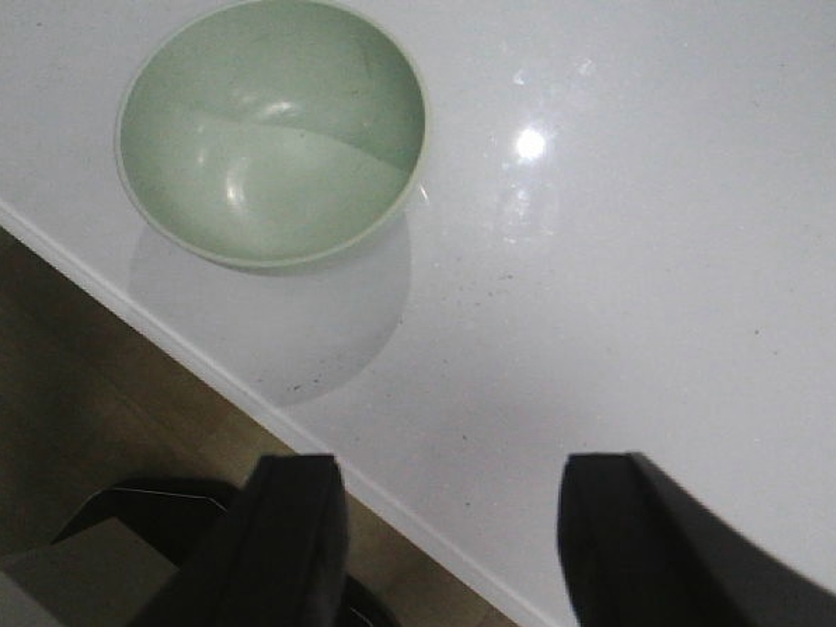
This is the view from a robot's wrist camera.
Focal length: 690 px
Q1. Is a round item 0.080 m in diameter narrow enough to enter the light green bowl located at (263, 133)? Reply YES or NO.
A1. YES.

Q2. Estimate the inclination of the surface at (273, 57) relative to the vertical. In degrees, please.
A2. 19°.

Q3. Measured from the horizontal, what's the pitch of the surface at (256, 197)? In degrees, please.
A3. 6°.

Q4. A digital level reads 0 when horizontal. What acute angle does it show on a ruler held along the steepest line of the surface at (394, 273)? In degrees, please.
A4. 0°.

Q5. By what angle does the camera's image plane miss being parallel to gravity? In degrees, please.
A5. 71°.

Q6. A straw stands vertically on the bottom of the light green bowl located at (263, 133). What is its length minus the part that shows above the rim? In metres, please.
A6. 0.053 m.

